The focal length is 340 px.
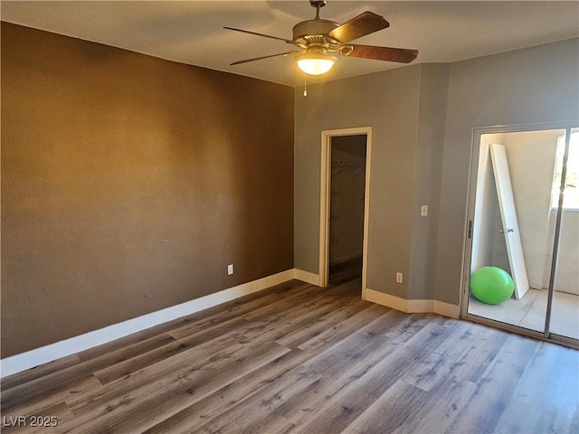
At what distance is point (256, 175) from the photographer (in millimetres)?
4449

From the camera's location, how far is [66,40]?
2.82 m

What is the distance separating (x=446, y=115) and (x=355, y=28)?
229 cm

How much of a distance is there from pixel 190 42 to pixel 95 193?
1.60m

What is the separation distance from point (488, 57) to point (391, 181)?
1509mm

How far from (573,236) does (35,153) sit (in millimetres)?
5474

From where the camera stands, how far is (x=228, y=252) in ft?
13.9

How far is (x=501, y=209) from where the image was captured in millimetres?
3848

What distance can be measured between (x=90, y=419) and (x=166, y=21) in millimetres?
2877

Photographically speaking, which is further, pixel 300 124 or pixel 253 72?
pixel 300 124

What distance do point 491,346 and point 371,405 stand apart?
5.08 feet

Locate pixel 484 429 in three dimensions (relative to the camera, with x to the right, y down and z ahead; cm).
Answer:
(127, 138, 221)

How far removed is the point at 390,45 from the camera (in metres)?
3.01

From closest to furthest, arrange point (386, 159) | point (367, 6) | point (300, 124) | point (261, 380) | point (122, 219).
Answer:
point (367, 6), point (261, 380), point (122, 219), point (386, 159), point (300, 124)

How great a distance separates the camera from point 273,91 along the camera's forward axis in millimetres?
4484

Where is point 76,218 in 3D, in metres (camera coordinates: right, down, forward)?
(-1.89, 0.01, 3.01)

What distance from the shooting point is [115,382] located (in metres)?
2.68

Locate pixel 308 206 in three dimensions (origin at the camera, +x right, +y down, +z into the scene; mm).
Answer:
(266, -149, 4855)

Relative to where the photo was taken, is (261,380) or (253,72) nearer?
(261,380)

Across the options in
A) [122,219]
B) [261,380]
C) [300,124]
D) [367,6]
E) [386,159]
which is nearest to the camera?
[367,6]

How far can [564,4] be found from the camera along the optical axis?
7.32 ft

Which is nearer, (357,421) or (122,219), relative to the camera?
(357,421)

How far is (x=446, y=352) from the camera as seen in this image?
312cm
